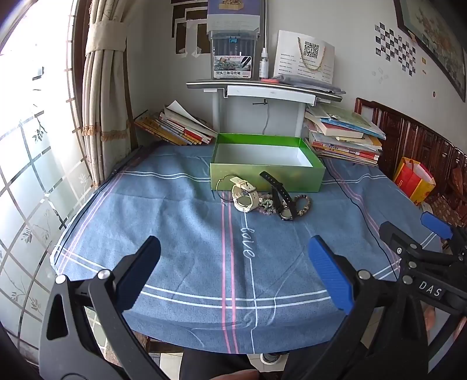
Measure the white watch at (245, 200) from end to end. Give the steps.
Physical size ≈ 6.6 cm
Endpoints: (242, 179), (248, 212)
Apparent size = sqrt((248 - 242)^2 + (212 - 179)^2) = 34 px
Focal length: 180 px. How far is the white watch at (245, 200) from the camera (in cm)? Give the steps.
Depth = focal length * physical size / apparent size = 180 * 6.6 / 34 = 34.9 cm
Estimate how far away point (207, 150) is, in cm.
60.8
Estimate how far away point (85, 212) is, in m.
0.334
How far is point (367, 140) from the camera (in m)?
0.522
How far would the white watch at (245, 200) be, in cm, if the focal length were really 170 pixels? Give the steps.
Depth = focal length * physical size / apparent size = 170 * 6.6 / 34 = 33.0 cm
